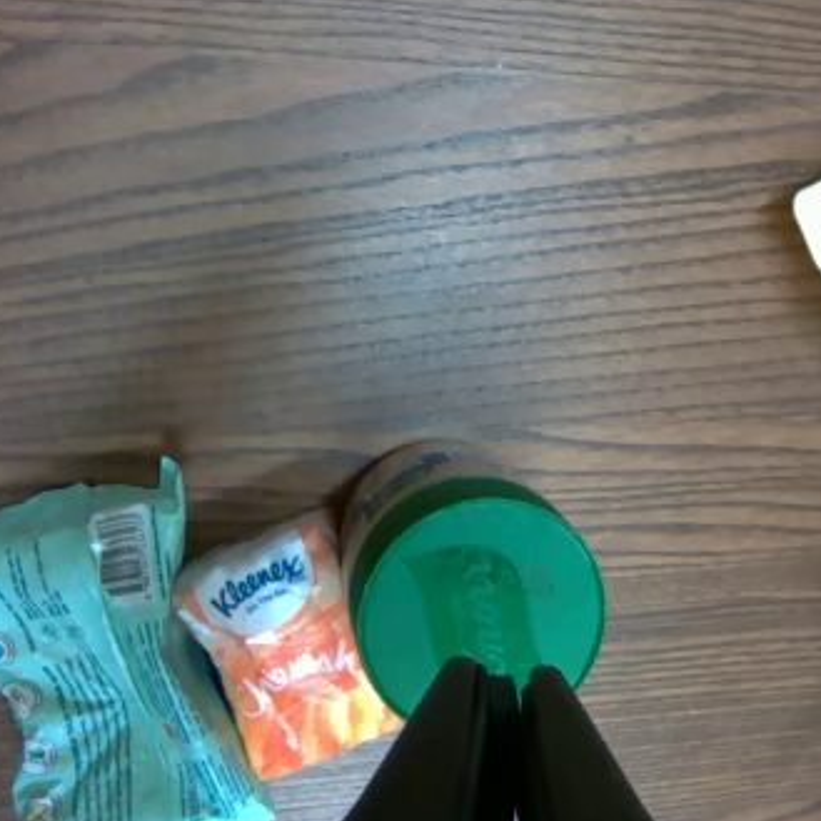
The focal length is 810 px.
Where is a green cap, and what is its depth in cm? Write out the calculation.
Pixel: (477, 590)
Opposite edges: (355, 614), (598, 568)
Span in pixels = sqrt((598 - 355)**2 + (614 - 568)**2) = 247 px
Physical span ~ 6.3 cm
Depth = focal length * physical span / span in pixels = 810 * 6.3 / 247 = 20.7 cm
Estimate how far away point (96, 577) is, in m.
0.237
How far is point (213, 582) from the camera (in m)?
0.246
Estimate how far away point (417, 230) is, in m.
0.272
